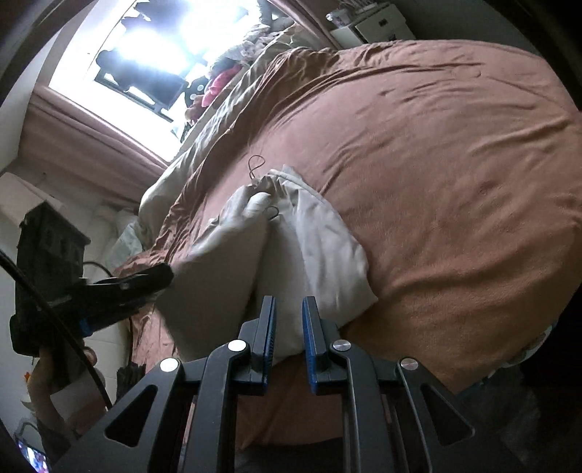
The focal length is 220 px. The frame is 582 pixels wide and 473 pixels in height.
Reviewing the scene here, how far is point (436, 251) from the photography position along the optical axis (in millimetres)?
147

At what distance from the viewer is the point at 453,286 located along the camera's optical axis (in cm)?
12.6

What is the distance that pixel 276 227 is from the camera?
20.9cm

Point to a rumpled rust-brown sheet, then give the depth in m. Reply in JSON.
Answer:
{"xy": [455, 189], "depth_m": 0.153}

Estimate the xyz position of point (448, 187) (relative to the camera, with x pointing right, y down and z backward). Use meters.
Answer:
(0.141, -0.049, -0.158)

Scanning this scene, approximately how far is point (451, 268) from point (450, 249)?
16mm

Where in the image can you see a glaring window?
[146,55]

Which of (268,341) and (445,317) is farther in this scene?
(445,317)

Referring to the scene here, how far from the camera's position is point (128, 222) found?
1.49m

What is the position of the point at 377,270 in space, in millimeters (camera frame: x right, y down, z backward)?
(75, 22, -180)

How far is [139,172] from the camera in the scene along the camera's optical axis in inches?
53.43

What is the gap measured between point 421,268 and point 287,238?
115 mm

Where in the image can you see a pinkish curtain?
(90,141)

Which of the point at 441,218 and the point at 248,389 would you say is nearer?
the point at 248,389

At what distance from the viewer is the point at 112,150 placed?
1169 mm

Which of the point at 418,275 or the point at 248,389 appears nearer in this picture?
the point at 248,389

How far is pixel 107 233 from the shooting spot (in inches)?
56.79

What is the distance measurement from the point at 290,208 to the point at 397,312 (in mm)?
134

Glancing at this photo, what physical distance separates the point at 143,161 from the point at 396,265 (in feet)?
5.66

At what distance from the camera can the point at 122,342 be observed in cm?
95.4
